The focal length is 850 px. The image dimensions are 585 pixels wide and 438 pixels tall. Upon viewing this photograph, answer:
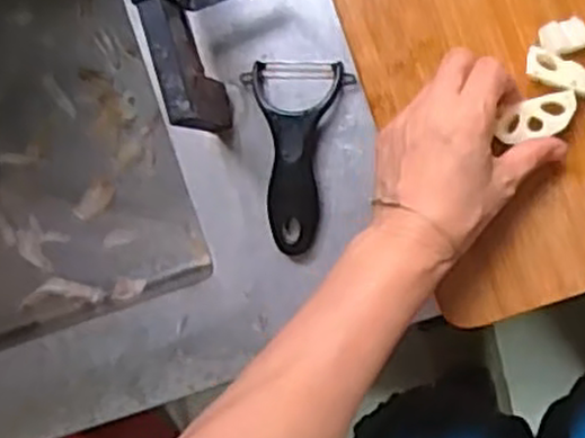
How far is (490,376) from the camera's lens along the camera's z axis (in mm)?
1326

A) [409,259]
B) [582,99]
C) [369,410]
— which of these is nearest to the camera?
[409,259]

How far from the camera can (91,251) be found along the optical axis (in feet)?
2.643

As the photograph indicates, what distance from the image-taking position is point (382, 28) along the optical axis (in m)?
0.519

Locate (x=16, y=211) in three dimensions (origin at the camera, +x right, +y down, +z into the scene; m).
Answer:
(-0.262, -0.008, 0.825)

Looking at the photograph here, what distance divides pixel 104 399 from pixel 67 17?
1.264 ft

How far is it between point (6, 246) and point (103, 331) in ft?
0.916

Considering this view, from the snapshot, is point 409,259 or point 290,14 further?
point 290,14

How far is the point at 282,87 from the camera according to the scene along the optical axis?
1.805ft

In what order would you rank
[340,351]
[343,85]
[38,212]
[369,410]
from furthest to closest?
[369,410], [38,212], [343,85], [340,351]

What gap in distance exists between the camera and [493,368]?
1327 mm

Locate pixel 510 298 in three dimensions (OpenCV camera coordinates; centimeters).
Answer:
(13.2, 4.9, 51.0)

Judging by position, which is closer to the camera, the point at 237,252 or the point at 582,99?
the point at 582,99

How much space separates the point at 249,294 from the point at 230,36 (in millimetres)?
171

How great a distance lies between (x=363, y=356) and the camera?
39.9 centimetres

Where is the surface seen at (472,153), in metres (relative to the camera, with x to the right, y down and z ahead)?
(0.095, -0.034, 0.440)

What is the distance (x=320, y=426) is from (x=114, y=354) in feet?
0.791

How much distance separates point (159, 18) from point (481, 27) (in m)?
0.192

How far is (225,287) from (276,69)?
0.148 meters

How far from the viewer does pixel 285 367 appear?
0.392 meters

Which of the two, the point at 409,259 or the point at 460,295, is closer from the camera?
the point at 409,259

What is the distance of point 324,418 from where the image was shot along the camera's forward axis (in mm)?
382

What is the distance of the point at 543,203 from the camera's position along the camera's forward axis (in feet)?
1.655
